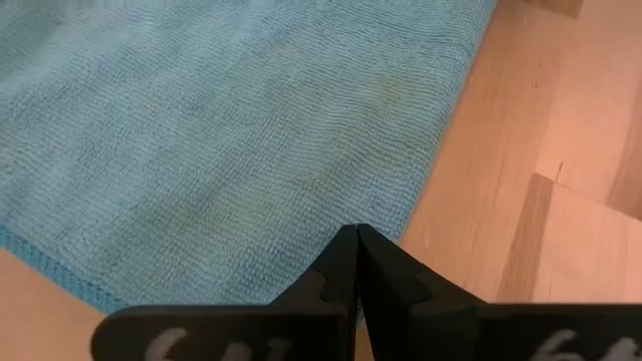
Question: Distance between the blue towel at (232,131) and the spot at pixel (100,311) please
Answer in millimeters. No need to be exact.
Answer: ~68 millimetres

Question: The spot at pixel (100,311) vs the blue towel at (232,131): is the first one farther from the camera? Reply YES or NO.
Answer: NO

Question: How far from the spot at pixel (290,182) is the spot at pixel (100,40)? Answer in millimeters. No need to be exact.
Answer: ~99 millimetres

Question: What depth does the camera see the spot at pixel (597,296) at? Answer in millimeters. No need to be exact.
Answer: ~99 millimetres

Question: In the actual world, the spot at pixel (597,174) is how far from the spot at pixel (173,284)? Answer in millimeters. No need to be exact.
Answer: ~148 millimetres

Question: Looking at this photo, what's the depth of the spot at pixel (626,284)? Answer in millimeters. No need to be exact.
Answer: ~101 millimetres

